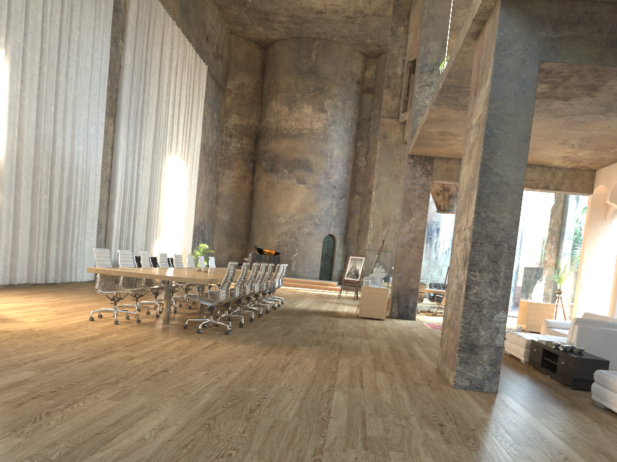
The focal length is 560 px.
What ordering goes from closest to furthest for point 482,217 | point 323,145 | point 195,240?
point 482,217 → point 195,240 → point 323,145

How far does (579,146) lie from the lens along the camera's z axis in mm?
11008

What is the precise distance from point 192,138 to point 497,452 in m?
20.7

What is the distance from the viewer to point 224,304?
874 cm

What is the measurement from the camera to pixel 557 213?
17157 millimetres

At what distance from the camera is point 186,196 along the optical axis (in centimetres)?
2236

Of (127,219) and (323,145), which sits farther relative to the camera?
(323,145)

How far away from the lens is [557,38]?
5620 millimetres

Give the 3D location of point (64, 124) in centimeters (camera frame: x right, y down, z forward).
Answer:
(-553, -238, 1313)

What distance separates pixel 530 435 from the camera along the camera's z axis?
156 inches

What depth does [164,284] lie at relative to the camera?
10420 mm

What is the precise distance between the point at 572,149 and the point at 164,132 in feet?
42.8

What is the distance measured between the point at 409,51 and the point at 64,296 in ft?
48.0

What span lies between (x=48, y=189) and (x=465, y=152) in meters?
9.58

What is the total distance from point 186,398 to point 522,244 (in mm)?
30455

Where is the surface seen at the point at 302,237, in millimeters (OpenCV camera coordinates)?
(-290, 354, 26965)

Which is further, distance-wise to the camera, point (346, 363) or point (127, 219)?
point (127, 219)

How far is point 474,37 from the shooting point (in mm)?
6702

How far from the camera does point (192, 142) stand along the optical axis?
22545 mm

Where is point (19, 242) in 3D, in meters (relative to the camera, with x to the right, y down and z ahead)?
(-5.85, 0.24, 11.43)

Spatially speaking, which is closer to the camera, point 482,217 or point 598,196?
point 482,217

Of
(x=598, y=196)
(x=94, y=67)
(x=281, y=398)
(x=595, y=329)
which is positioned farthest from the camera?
(x=94, y=67)

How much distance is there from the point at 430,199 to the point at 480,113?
2109 centimetres
